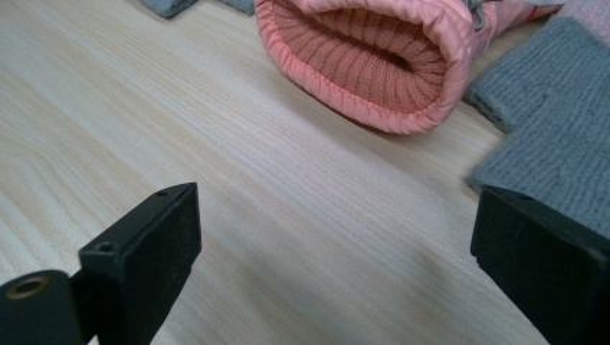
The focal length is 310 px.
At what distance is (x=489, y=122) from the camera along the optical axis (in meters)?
0.14

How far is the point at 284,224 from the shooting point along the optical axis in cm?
12.1

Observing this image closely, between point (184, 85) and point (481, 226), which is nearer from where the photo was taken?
point (481, 226)

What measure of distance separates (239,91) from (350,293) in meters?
0.10

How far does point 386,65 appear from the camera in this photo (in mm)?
122

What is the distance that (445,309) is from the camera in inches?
4.16

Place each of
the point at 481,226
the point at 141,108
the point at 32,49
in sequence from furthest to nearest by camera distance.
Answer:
the point at 32,49 → the point at 141,108 → the point at 481,226

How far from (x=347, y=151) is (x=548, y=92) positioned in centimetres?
9.0

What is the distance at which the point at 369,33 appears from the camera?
115 mm

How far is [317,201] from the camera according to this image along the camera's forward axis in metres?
0.12

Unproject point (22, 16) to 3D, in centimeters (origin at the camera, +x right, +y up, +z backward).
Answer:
(-16.6, 9.2, -18.4)

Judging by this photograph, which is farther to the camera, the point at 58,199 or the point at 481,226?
the point at 58,199

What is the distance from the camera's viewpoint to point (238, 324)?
4.16 inches

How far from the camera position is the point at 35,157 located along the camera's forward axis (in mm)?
139

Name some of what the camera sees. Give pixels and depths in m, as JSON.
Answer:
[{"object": "grey knitted glove", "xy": [554, 135], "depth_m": 0.125}, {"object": "pink padded glove", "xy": [373, 65], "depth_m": 0.124}]

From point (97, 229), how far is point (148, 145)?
0.132 feet

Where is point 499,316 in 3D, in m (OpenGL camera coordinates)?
(0.065, -0.049, -0.104)

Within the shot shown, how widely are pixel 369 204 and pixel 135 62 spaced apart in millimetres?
140
